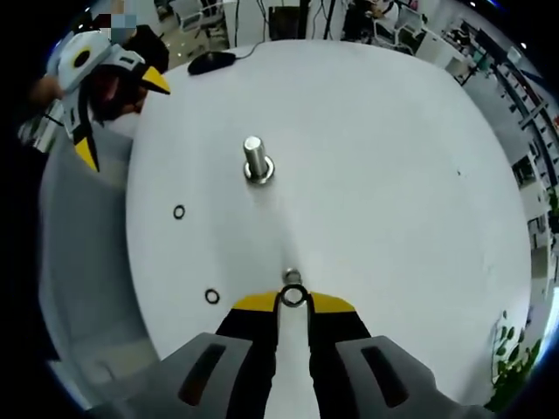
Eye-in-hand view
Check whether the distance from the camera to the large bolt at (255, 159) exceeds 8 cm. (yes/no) Yes
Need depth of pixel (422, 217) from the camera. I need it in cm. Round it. 21
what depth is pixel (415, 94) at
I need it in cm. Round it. 29
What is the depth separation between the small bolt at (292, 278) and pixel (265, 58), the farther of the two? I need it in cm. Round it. 11
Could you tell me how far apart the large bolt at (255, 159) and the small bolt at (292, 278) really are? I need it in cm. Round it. 13
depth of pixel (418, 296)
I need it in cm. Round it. 18
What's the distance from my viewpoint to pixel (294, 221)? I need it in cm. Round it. 21
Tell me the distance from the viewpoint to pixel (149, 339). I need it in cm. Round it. 16
